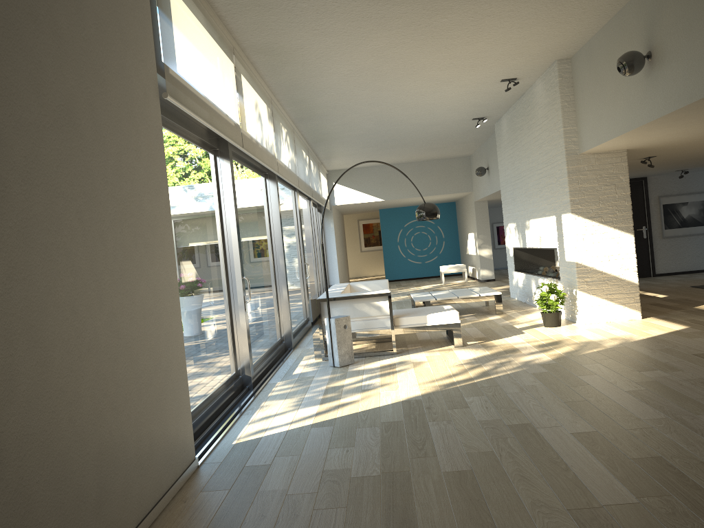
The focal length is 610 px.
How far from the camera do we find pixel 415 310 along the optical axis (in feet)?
22.4

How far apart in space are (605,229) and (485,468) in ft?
15.7

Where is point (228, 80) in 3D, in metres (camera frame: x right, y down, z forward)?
(-1.02, -1.45, 5.03)

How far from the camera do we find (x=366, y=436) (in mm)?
3670

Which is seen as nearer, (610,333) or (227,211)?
(227,211)

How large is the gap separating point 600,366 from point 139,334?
367 cm

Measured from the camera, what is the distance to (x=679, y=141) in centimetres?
669

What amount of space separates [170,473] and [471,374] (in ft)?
9.09

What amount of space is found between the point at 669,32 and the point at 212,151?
3.77 meters

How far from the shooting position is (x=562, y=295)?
699cm

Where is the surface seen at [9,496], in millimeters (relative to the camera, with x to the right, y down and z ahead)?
(-989, 694, 1760)

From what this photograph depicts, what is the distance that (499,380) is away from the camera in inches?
187

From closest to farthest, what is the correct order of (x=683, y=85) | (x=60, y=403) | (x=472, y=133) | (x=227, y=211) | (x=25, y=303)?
(x=25, y=303) → (x=60, y=403) → (x=683, y=85) → (x=227, y=211) → (x=472, y=133)

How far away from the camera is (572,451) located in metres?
3.10

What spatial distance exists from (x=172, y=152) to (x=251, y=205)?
81.8 inches

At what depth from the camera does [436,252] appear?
18.2 metres

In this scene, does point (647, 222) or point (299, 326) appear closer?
point (299, 326)

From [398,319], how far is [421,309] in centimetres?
57

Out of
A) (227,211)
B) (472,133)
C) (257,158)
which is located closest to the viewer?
(227,211)

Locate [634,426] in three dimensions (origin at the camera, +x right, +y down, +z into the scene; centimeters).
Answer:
(156, 94, 338)

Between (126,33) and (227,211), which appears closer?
(126,33)

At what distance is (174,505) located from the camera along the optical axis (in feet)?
9.49

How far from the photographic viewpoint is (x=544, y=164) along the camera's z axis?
7.86 m
